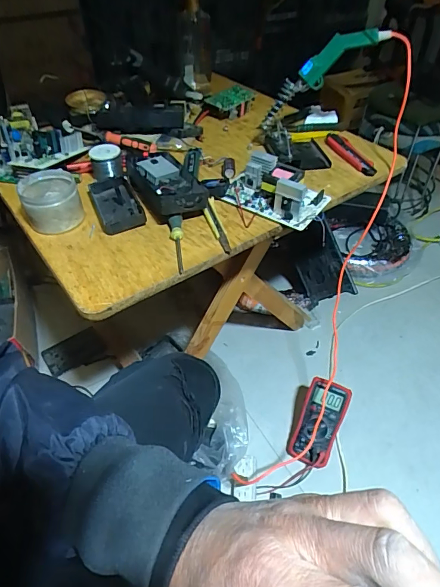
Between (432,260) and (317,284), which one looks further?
(432,260)

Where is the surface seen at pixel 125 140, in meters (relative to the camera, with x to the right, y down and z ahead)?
(-0.173, -0.280, 0.739)

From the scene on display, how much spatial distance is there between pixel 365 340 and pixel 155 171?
0.805 m

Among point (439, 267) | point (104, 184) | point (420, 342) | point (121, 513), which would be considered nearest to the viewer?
point (121, 513)

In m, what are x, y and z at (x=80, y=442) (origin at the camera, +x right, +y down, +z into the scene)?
(-0.088, 0.094, 0.254)

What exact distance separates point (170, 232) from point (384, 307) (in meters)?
0.849

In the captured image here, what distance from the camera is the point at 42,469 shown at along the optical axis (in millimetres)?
241

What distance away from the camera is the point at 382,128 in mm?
1345

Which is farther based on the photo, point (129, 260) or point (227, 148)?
point (227, 148)

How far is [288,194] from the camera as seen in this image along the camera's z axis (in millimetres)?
601

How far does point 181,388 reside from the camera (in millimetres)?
569

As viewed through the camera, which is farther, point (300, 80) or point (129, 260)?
point (300, 80)

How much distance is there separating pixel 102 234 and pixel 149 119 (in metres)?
0.298

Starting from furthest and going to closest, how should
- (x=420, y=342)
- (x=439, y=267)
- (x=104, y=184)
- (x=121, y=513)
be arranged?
1. (x=439, y=267)
2. (x=420, y=342)
3. (x=104, y=184)
4. (x=121, y=513)

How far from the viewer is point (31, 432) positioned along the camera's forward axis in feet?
0.826

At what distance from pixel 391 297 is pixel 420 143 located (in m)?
0.515

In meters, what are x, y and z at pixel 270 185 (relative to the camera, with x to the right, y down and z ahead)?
(0.079, -0.170, 0.634)

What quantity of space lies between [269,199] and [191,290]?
61.3cm

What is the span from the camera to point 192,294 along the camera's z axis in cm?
121.9

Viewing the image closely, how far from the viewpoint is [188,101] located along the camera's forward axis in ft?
2.779

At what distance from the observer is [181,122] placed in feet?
2.502

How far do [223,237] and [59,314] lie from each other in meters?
0.826

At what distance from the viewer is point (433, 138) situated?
1.295 m
